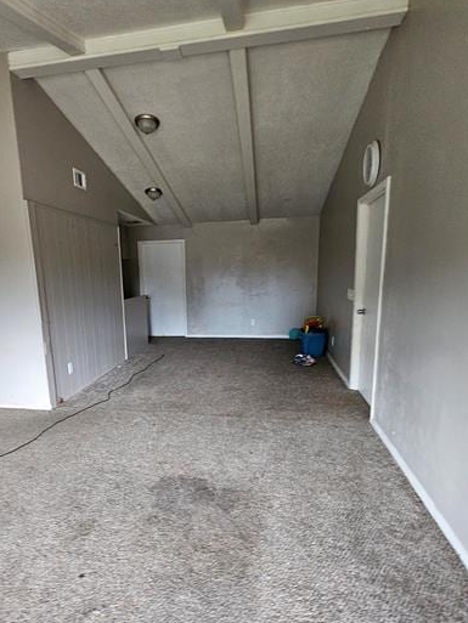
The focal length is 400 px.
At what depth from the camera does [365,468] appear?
2.63 metres

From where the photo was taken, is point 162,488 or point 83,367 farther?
point 83,367

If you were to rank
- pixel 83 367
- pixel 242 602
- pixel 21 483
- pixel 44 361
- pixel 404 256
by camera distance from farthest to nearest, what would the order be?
pixel 83 367, pixel 44 361, pixel 404 256, pixel 21 483, pixel 242 602

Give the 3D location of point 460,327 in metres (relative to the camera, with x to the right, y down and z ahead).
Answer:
(1.04, 0.09, 1.99)

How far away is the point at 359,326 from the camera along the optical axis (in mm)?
4199

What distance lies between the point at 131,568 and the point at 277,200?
563cm

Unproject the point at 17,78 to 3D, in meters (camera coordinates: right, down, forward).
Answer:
(-1.83, -1.94, 3.40)

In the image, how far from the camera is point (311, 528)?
198cm

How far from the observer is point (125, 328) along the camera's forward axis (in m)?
5.60

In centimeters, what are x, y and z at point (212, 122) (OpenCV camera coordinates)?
(-26, -195, 438)

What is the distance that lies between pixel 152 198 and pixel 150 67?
2406mm

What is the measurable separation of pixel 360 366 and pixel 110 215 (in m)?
3.51

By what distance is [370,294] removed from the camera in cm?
390

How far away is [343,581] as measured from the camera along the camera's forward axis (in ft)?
5.41

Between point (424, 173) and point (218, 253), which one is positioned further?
point (218, 253)

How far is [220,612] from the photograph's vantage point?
1452mm

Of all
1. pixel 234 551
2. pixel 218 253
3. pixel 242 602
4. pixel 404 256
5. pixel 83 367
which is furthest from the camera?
pixel 218 253

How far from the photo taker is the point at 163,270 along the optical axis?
24.6 ft

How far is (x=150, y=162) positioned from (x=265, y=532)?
440 cm

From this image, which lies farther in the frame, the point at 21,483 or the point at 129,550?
the point at 21,483

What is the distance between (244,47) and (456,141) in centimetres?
204

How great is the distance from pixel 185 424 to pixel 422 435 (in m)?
1.80

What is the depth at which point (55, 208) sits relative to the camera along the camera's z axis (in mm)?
3854
